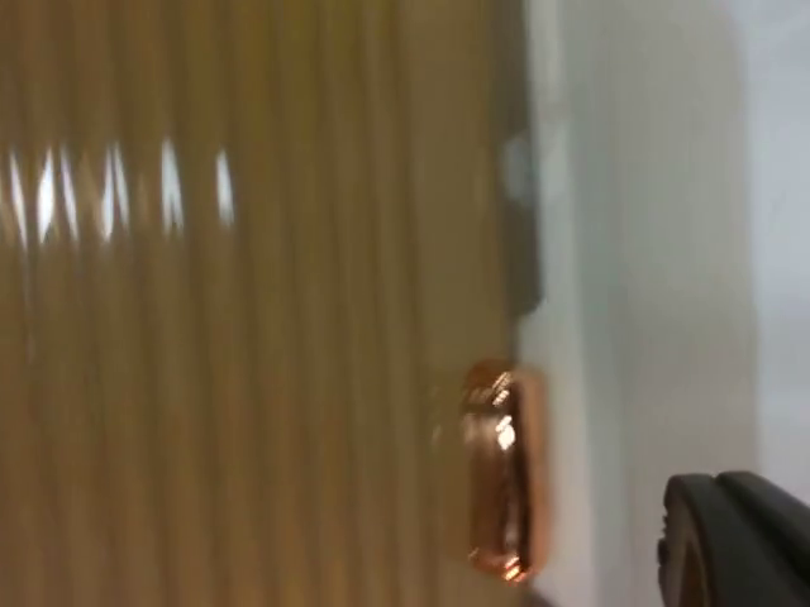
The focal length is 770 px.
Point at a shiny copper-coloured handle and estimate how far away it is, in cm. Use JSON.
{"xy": [501, 407], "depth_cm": 16.3}
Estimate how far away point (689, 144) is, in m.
0.23
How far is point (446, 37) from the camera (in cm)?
16.6
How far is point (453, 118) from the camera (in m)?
0.17
